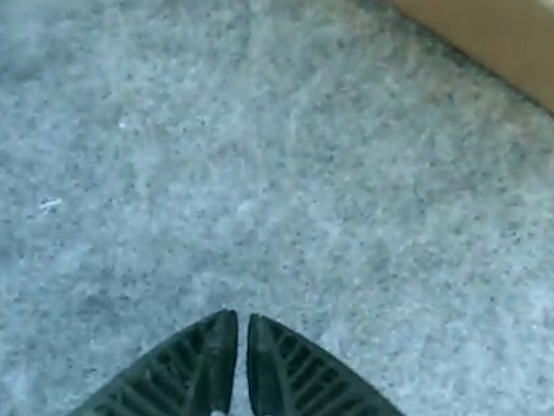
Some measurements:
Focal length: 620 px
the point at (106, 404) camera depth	3.9 inches
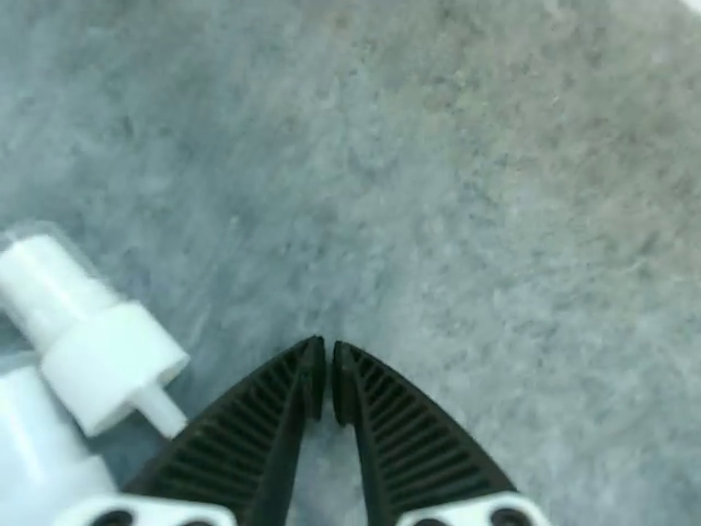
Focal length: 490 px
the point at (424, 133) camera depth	5.5 inches
